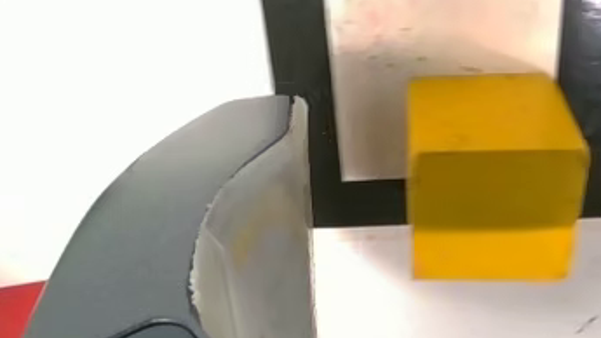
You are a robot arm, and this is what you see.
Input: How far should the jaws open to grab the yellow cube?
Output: Approximately 1.5 inches
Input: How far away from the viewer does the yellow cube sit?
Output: Approximately 6.0 inches
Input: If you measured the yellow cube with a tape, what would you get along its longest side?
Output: Approximately 2.2 inches
